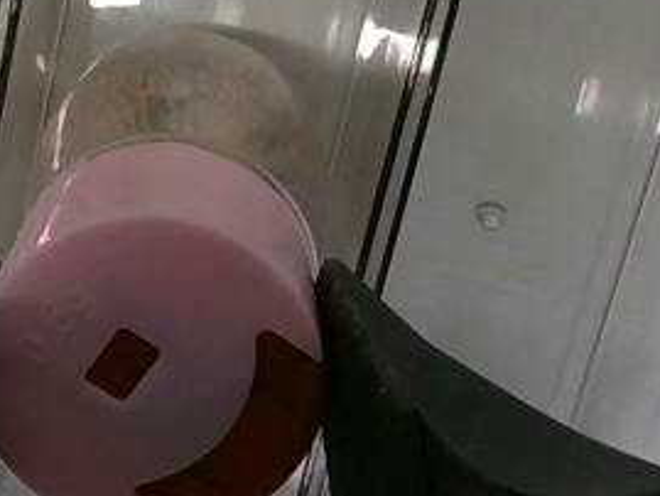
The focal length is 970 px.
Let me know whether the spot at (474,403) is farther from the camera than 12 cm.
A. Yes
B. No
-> B.
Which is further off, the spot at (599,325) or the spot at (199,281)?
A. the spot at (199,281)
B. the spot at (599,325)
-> B.
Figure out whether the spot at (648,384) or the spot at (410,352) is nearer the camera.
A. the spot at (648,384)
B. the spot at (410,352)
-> B.
